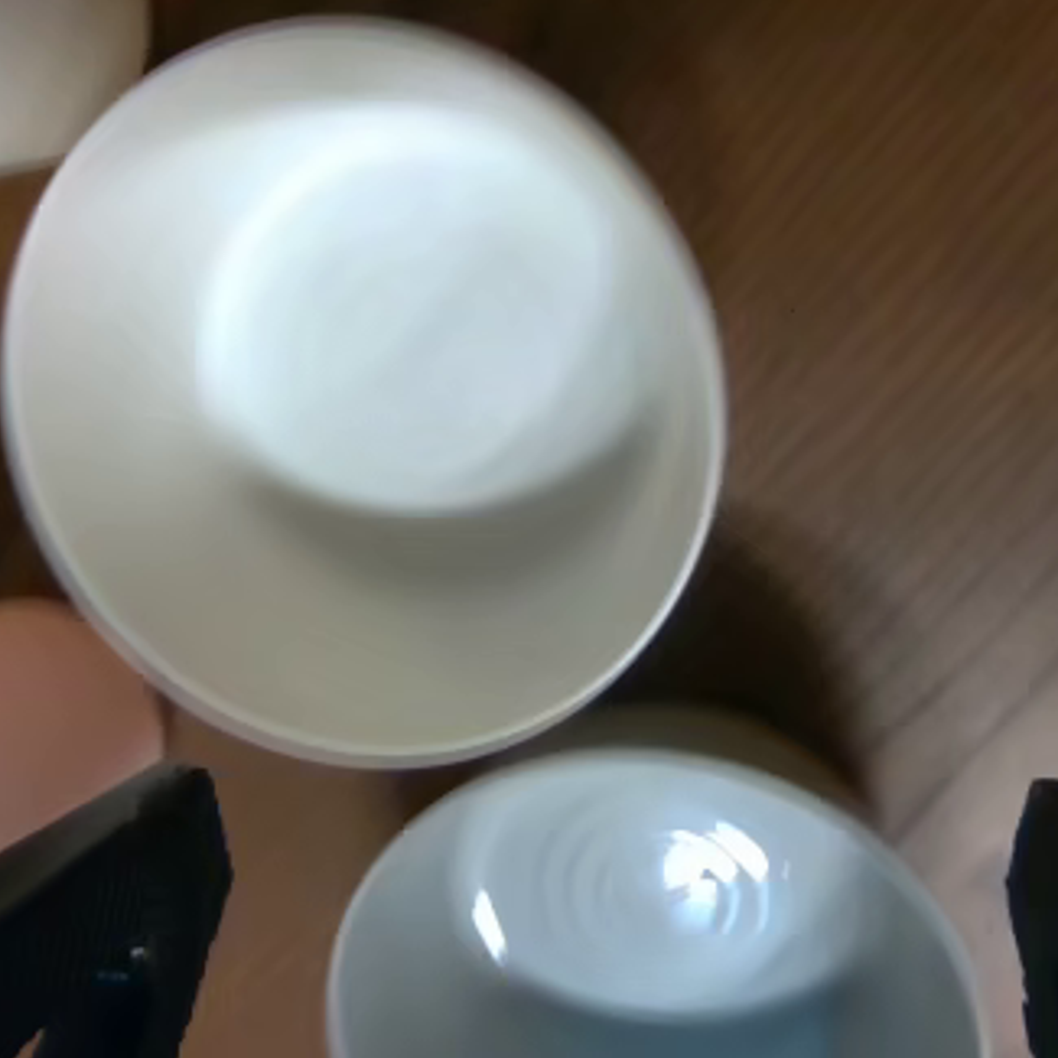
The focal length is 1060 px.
Prompt: Set the gripper width for the round bowl at column 385, row 613: how wide is it?
A: 8.9 inches
B: 4.6 inches
C: 17.5 inches
Response: B

